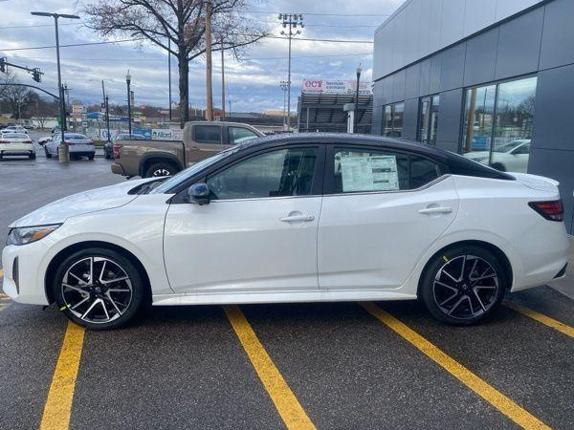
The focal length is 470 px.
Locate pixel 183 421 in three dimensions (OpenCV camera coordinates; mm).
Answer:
(-607, 1211, 2772)

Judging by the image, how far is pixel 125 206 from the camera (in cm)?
382

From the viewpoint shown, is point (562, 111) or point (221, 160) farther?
point (562, 111)

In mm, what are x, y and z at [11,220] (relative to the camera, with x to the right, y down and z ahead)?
(-4922, 93, 8472)

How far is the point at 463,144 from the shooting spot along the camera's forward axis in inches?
473

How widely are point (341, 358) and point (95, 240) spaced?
2112 millimetres

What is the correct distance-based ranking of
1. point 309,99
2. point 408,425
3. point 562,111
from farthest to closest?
point 309,99, point 562,111, point 408,425

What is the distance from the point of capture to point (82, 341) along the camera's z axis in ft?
12.3

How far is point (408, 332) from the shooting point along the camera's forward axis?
13.1 feet

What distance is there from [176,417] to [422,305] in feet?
8.86

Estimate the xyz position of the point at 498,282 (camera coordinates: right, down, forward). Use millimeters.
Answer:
(1805, 574, 4003)

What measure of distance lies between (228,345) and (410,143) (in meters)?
2.29

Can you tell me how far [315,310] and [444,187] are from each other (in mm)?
1611

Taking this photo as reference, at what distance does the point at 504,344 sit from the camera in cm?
378

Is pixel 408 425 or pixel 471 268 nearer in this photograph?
pixel 408 425

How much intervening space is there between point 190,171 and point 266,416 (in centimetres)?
219

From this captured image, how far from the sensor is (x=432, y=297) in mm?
3982

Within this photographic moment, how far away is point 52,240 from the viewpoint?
3.71 m

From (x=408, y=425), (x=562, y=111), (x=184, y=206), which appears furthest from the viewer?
(x=562, y=111)

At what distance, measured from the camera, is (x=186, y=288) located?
12.6ft

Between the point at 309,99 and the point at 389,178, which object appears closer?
the point at 389,178

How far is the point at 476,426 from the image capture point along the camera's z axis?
9.02 ft

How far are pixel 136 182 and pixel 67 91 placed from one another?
251 feet
